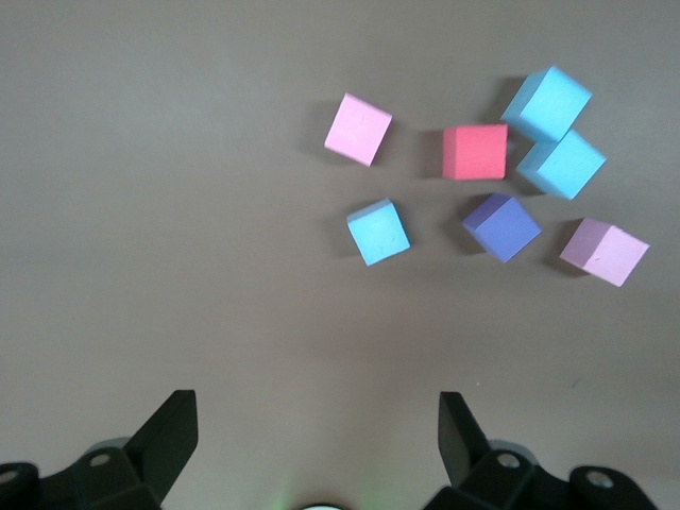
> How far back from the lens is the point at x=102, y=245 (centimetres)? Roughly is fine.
Close to 57 centimetres.
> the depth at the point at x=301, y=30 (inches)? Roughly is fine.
The camera is 20 inches from the point at x=301, y=30.
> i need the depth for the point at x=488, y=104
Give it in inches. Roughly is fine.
Around 21 inches.
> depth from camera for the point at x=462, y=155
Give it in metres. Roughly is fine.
The point at x=462, y=155 sits about 0.49 metres away.
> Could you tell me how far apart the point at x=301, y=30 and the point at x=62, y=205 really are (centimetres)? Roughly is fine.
Looks like 39 centimetres.
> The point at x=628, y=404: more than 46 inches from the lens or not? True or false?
False
